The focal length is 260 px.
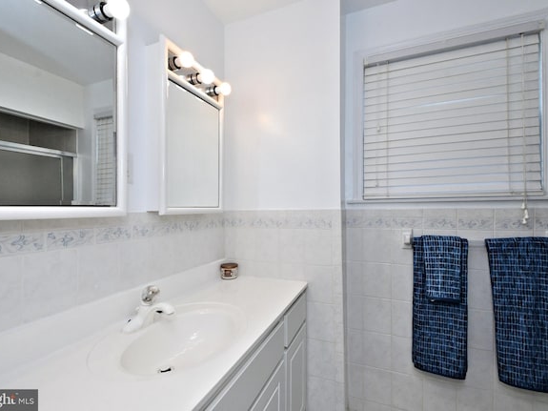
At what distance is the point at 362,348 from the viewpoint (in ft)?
5.28

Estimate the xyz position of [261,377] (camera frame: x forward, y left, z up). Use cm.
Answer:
(92, 4, -61)

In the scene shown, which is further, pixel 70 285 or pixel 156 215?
pixel 156 215

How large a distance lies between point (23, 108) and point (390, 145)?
1.65m

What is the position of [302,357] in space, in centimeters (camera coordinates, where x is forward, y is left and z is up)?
(143, -16, -83)

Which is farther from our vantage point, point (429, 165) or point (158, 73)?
point (429, 165)

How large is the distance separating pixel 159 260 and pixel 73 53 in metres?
0.83

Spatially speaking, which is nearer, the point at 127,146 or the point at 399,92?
the point at 127,146

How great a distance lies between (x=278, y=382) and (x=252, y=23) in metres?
2.01

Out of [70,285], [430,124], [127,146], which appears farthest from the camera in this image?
[430,124]

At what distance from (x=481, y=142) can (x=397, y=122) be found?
0.44 meters

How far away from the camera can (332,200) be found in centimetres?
148

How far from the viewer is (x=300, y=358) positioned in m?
1.39

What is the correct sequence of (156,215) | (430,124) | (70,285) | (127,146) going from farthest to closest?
(430,124) > (156,215) > (127,146) > (70,285)

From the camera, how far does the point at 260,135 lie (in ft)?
5.38

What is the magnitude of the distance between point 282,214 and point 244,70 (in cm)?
97

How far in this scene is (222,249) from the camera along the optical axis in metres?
1.69

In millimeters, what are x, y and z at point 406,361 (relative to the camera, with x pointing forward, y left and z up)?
(1511, -773, -912)

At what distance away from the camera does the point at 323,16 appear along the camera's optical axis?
1493mm

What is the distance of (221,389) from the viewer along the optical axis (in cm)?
69

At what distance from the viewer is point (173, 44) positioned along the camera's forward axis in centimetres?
121

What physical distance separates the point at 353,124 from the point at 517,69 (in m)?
0.84

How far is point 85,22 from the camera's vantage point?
85cm
